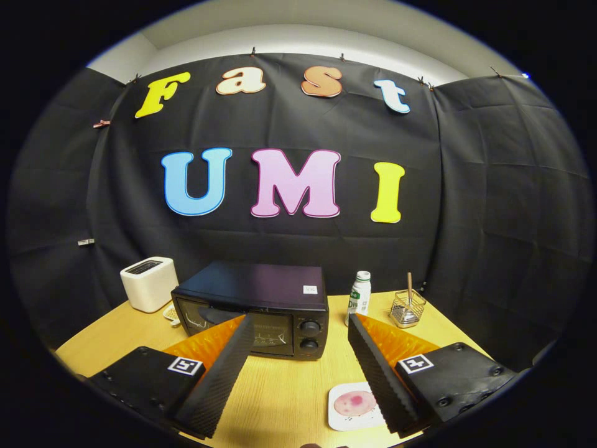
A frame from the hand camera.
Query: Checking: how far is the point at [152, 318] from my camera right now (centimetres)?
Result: 45.9 cm.
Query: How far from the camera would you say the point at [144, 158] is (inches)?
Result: 27.6 in.
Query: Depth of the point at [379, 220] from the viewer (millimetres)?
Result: 864 mm.
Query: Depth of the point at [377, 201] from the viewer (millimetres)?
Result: 852 mm.
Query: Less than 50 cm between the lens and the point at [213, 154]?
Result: No.
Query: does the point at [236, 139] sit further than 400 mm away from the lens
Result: Yes.
